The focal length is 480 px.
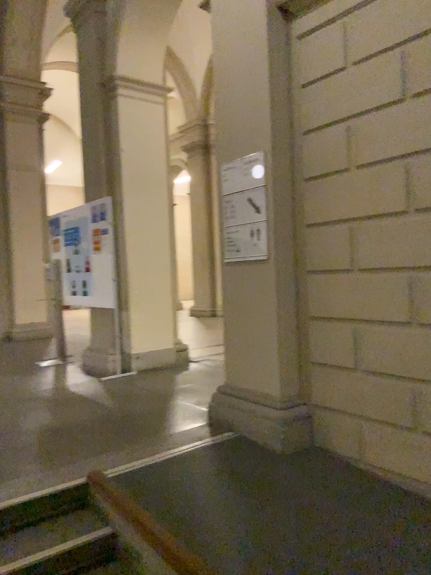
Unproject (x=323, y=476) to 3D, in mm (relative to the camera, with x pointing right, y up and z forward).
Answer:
(586, -1050, 2570)

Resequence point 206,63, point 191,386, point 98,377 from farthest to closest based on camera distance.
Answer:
1. point 98,377
2. point 191,386
3. point 206,63

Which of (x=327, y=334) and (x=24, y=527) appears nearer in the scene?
(x=24, y=527)

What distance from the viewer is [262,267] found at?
3.15 meters

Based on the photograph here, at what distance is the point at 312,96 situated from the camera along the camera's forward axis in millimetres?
2869

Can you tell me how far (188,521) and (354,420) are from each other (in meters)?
1.12

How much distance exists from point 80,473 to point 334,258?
1.87 meters

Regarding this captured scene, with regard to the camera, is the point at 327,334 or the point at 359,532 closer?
the point at 359,532

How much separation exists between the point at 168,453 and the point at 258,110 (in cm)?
219

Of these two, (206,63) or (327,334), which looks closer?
(327,334)

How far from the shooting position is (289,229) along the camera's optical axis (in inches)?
118

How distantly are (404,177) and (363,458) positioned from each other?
1548 millimetres

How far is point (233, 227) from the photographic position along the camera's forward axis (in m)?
3.13

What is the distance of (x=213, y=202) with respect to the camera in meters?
3.53

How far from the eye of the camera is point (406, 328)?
97.9 inches

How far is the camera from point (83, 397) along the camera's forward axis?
412cm

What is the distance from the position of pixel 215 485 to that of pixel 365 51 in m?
2.42

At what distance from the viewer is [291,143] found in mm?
2994

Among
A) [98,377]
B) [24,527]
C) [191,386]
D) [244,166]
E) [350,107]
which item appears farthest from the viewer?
[98,377]

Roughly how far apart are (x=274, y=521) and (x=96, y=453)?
3.97 feet

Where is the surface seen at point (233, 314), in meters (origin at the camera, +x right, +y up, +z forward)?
(0.13, -0.22, 3.18)

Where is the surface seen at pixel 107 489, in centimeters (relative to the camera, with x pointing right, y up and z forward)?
(-52, -100, 230)

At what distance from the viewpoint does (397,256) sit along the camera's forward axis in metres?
2.52
